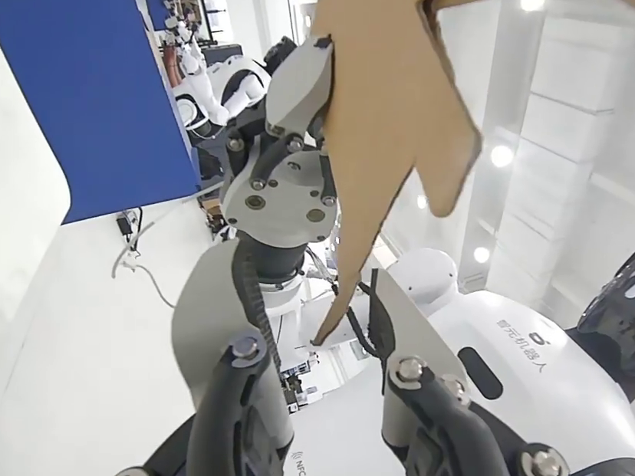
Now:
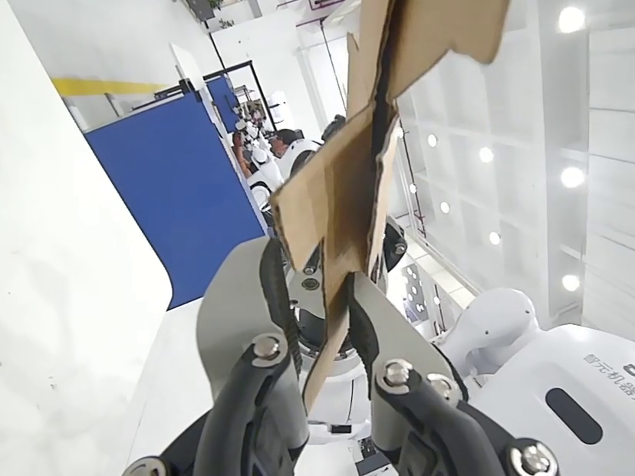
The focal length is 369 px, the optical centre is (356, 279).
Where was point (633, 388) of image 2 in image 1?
[535, 353]
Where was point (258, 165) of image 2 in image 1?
[187, 75]
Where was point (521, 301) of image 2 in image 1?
[446, 264]
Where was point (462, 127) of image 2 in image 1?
hidden
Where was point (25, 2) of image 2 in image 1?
out of view
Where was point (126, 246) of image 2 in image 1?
[17, 136]
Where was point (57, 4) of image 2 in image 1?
out of view
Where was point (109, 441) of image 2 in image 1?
out of view
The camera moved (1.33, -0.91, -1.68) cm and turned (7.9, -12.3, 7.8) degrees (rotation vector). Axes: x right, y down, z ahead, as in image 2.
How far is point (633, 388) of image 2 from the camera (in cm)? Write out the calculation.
Match in image 1: (535, 353)
Lens distortion: too large to triangulate
Estimated depth: about 35.6 cm
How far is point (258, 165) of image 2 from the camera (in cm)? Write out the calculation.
Match in image 1: (187, 75)
Lens distortion: small
With the camera's turn undone = (187, 75) rotated by (-7.9, 12.3, -7.8) degrees = (263, 165)
Shift in x = 263 - 258 = 5 px, too small to triangulate
Estimated depth: about 227.7 cm
